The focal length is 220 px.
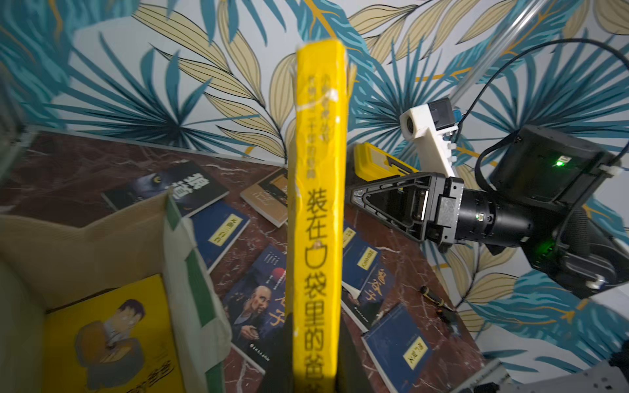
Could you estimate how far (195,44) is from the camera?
1.632ft

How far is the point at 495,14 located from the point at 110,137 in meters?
1.158

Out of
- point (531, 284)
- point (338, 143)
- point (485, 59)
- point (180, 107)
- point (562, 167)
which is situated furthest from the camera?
point (485, 59)

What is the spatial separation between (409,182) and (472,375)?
0.718 metres

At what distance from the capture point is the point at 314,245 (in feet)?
0.207

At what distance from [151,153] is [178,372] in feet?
1.612

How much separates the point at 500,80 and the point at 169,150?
3.483 feet

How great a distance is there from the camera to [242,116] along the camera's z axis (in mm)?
656

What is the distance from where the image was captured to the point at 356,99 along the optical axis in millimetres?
742

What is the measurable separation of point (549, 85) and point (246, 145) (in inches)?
36.13

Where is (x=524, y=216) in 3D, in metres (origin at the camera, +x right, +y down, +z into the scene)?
(0.229, 0.021, 0.238)

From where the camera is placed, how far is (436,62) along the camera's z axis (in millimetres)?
735

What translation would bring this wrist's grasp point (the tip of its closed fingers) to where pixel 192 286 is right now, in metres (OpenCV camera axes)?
(-0.140, 0.048, 0.159)

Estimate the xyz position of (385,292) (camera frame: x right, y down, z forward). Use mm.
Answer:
(204, 261, 632)

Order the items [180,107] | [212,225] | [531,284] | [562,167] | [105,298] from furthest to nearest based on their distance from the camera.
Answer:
1. [531,284]
2. [180,107]
3. [212,225]
4. [105,298]
5. [562,167]

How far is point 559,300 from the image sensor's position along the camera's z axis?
1.938 feet

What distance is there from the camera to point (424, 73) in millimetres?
752

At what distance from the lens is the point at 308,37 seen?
22.14 inches

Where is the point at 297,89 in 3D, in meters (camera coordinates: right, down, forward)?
(-0.004, -0.027, 0.060)

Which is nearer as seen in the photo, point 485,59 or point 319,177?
point 319,177

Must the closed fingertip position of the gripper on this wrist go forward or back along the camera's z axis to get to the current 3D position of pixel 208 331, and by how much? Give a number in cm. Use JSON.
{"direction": "forward", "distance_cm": 13.7}

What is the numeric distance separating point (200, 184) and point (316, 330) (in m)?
0.586

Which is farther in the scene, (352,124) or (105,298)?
(352,124)

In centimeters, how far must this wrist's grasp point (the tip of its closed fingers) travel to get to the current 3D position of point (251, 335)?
40.1

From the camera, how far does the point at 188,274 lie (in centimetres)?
26.0

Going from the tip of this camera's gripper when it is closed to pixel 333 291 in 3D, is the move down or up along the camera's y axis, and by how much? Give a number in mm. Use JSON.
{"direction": "up", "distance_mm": 25}

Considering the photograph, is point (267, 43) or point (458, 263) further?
point (458, 263)
